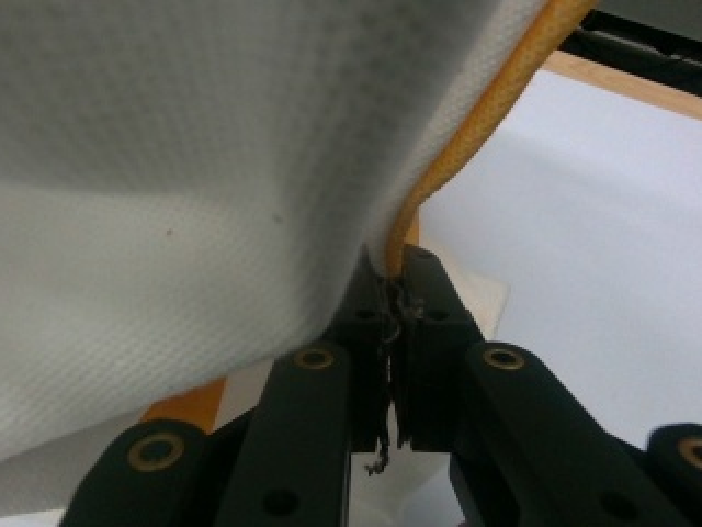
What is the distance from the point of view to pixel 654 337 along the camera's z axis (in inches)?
7.89

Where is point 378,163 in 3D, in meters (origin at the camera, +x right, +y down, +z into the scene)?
(0.005, -0.017, 0.082)

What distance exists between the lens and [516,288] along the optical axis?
207 millimetres

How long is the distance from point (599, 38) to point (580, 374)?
6.668 feet

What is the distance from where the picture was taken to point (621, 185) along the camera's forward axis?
0.853 ft

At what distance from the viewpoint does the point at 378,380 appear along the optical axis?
0.273ft

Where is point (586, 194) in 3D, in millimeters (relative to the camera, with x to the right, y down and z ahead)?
(123, -36, 253)

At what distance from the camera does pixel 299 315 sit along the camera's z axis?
0.09 m

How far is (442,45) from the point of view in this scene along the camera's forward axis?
0.07 m

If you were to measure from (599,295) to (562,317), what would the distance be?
0.078ft

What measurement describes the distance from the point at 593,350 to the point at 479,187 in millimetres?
96

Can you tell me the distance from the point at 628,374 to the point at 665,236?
9.0 centimetres

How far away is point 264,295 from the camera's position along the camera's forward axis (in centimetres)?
8.8

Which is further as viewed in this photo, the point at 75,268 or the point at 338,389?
the point at 75,268

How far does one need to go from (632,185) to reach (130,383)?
0.876 ft

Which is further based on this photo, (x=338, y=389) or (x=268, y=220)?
(x=268, y=220)

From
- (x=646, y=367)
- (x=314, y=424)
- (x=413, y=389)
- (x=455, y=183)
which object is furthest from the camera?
(x=455, y=183)

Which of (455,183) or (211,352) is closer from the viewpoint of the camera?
(211,352)

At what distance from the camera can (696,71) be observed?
168.5cm

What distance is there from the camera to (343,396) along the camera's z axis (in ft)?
0.22

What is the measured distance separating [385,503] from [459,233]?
123 mm

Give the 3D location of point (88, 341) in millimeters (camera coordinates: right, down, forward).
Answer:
(-50, 15, 89)

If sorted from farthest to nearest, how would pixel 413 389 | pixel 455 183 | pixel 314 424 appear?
1. pixel 455 183
2. pixel 413 389
3. pixel 314 424
